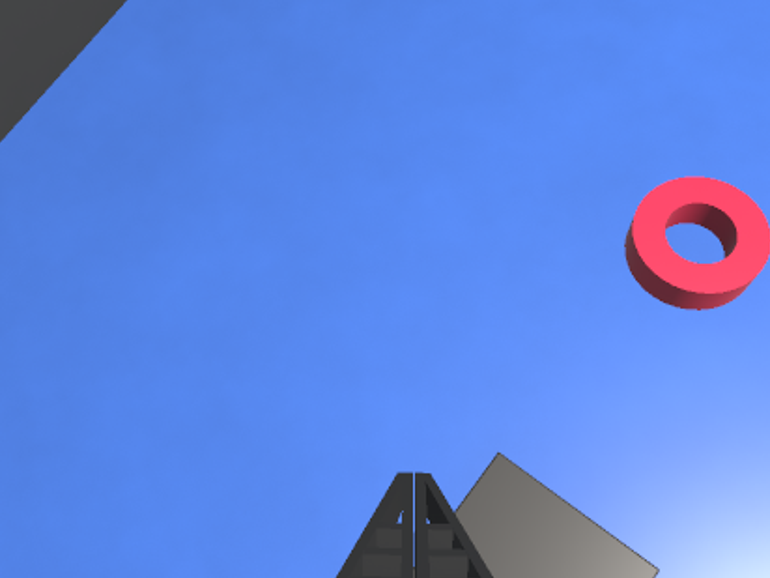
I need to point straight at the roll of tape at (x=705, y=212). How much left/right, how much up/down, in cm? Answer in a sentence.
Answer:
Go 14.0 centimetres right and 4.3 centimetres up.
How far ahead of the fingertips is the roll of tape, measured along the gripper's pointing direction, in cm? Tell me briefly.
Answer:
Around 18.3 centimetres forward.
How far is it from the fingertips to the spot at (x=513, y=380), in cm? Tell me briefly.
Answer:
Estimated at 16.0 centimetres.
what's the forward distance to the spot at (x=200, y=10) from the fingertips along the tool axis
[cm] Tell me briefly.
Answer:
Close to 31.2 centimetres.
